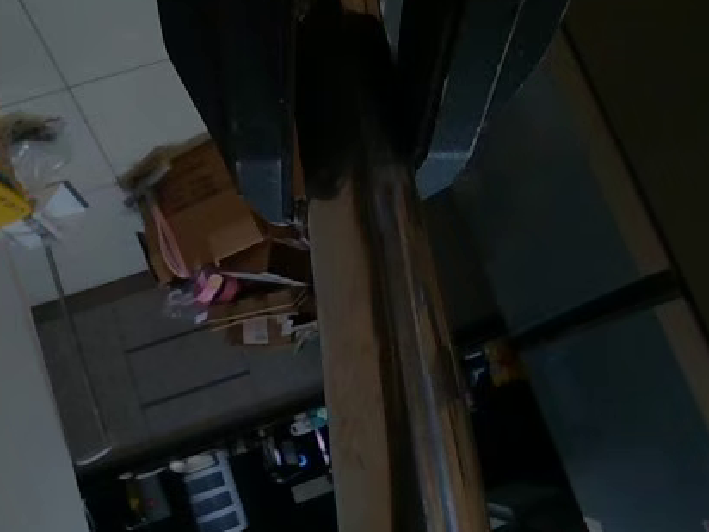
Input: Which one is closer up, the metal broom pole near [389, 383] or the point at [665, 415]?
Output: Weighing the metal broom pole near [389, 383] against the point at [665, 415] for camera distance, the nearer is the metal broom pole near [389, 383].
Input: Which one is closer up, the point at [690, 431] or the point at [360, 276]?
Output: Weighing the point at [690, 431] against the point at [360, 276] for camera distance, the nearer is the point at [360, 276].
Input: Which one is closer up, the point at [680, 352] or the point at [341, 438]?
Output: Weighing the point at [680, 352] against the point at [341, 438] for camera distance, the nearer is the point at [341, 438].
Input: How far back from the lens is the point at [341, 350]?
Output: The camera is separated from the point at [341, 350] by 8.1 centimeters.
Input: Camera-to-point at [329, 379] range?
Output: In camera coordinates, the point at [329, 379] has a depth of 8.3 centimeters.
